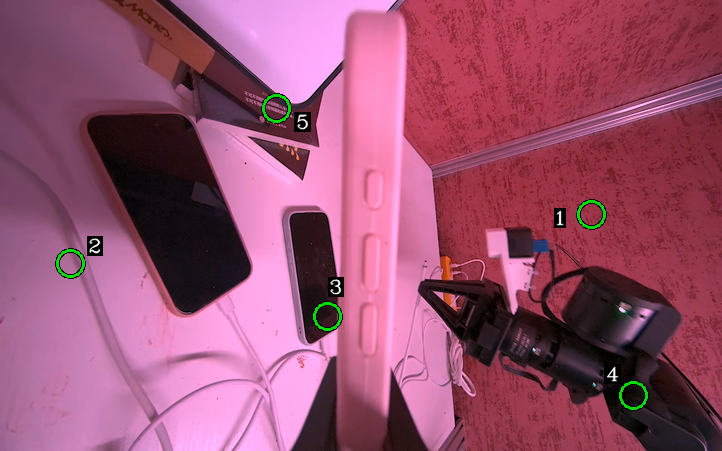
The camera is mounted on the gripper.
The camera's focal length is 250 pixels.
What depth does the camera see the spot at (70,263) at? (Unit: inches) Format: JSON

{"result_in": 6.2}

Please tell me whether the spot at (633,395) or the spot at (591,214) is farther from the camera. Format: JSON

{"result": "spot at (591,214)"}

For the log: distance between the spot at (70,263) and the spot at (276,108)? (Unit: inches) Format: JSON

{"result_in": 8.2}

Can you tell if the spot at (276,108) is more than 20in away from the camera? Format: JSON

{"result": false}

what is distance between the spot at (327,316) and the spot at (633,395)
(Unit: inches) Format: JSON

{"result_in": 12.6}

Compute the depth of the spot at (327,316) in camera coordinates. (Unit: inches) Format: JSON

{"result_in": 12.9}

